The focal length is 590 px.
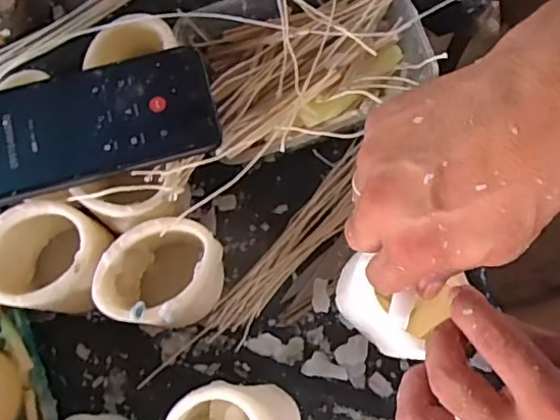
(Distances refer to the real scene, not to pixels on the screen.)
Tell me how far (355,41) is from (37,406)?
332mm

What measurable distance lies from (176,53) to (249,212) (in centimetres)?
13.3

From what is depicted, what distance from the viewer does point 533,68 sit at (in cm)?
22.8

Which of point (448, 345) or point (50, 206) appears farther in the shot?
point (50, 206)

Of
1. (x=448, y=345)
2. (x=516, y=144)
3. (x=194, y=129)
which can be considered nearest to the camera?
(x=516, y=144)

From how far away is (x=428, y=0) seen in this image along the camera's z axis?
50.1 centimetres

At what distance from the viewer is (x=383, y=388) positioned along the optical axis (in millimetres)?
416

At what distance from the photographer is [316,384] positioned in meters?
0.416

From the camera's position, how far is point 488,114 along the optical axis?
233 millimetres

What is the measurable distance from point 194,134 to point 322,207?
120 millimetres

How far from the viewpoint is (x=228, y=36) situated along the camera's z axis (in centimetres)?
42.9

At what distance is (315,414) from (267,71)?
244mm

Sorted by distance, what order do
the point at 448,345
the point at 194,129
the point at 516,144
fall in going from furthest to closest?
the point at 194,129, the point at 448,345, the point at 516,144

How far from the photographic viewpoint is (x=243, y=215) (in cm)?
45.1

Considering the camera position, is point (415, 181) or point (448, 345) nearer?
point (415, 181)

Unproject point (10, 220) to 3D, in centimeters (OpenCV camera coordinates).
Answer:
(-16.9, 0.7, 37.0)

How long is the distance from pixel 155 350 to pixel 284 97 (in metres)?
0.203

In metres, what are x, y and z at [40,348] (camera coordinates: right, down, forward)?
(-0.172, 0.099, 0.424)

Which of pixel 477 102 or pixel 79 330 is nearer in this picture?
pixel 477 102

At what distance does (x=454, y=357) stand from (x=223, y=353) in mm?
195

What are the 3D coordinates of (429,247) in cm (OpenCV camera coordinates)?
(6.3, 1.6, 24.6)

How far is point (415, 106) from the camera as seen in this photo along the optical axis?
26.0cm

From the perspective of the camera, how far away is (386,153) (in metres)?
0.258
